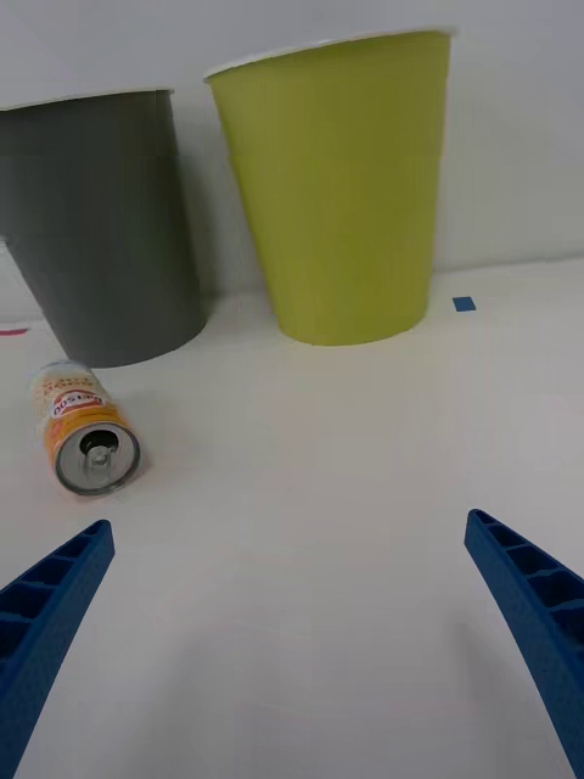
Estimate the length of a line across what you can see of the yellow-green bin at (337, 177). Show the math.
True span: about 23.0 cm
Opposite edges: (325, 43), (390, 335)
Span in pixels = sqrt((390 - 325)^2 + (335 - 43)^2) = 299 px
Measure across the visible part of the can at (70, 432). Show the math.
True span: about 4.9 cm
Opposite edges: (44, 445), (117, 409)
Span in pixels = sqrt((117 - 44)^2 + (445 - 409)^2) = 81 px
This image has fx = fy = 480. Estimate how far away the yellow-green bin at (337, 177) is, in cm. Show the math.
Depth = focal length * true span / span in pixels = 480 * 23.0 / 299 = 36.9 cm
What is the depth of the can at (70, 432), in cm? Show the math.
Depth = focal length * true span / span in pixels = 480 * 4.9 / 81 = 29.0 cm
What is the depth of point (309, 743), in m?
0.17
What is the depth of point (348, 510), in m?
0.26
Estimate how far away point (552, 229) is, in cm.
54.0
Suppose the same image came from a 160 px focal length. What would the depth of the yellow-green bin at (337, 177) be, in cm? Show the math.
Depth = focal length * true span / span in pixels = 160 * 23.0 / 299 = 12.3 cm
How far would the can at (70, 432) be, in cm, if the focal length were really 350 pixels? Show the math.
Depth = focal length * true span / span in pixels = 350 * 4.9 / 81 = 21.2 cm
